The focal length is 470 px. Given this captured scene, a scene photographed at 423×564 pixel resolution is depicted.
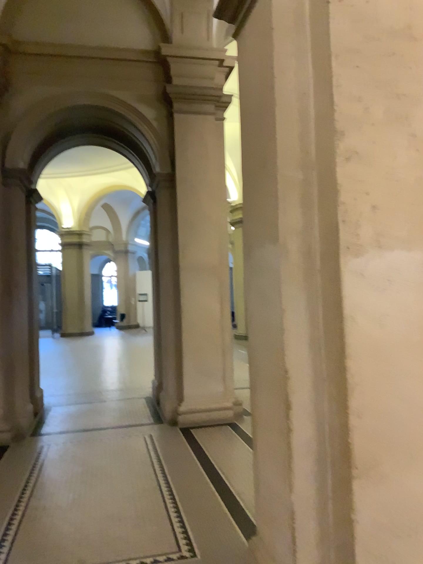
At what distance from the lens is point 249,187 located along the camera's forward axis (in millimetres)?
2365

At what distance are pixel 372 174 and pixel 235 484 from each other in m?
2.88

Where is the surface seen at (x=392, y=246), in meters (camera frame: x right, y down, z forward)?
(0.77, -0.12, 2.00)

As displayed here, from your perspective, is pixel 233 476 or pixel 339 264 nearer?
pixel 339 264

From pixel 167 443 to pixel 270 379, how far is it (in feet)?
9.99

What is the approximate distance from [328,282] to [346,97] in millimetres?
788

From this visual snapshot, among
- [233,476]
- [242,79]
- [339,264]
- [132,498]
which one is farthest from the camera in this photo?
[233,476]

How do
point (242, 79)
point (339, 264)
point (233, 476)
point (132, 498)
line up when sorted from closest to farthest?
point (339, 264), point (242, 79), point (132, 498), point (233, 476)

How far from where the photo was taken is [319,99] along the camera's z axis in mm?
2014

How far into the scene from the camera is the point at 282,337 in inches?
81.9

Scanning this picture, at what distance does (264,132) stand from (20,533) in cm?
301

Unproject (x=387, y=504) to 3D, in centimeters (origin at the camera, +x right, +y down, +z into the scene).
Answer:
(73, 94, 194)

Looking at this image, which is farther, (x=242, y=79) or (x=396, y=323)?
(x=242, y=79)

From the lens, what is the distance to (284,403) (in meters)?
2.08

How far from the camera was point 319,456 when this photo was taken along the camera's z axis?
2057mm

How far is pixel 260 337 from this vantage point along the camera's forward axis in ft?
7.69

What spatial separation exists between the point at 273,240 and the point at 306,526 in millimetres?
1285

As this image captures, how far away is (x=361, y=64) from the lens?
6.57ft

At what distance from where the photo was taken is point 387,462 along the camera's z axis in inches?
76.7

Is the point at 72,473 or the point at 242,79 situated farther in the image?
the point at 72,473

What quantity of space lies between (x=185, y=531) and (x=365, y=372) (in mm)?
1950

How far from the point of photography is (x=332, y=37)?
1.97 meters

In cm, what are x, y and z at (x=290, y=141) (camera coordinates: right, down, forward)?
(36, -61, 212)
